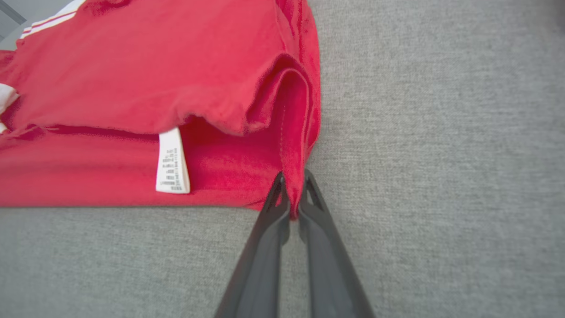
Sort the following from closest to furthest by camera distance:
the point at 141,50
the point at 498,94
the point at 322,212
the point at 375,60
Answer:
the point at 322,212
the point at 498,94
the point at 375,60
the point at 141,50

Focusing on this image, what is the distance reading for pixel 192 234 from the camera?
11.9 centimetres

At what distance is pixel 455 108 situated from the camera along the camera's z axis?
10.6 centimetres

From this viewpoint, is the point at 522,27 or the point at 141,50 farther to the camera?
the point at 141,50

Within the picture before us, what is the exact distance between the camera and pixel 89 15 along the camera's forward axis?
242mm

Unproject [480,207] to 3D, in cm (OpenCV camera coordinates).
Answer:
(8.2, 2.0, 9.0)

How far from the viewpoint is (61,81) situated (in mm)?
199

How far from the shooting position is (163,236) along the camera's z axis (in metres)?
0.124

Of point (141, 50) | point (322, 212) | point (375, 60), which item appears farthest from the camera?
point (141, 50)

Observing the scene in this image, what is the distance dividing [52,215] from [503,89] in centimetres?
27.8

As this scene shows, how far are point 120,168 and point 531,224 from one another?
0.210 metres

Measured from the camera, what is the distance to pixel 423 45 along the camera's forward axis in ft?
0.408

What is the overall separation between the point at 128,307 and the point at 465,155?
0.183m

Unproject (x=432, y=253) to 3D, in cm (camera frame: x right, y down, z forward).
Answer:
(6.1, 3.8, 9.0)

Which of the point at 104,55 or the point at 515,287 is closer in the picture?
the point at 515,287

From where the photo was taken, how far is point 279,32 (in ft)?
0.475

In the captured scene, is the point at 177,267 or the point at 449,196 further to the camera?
the point at 177,267

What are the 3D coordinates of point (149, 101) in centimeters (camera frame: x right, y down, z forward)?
(-8.8, -3.8, 15.0)

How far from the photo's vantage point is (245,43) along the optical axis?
153 millimetres

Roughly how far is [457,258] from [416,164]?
0.133 feet

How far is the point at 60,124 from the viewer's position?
16.3cm

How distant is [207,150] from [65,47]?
23.7cm

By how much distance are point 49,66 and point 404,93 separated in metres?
0.325
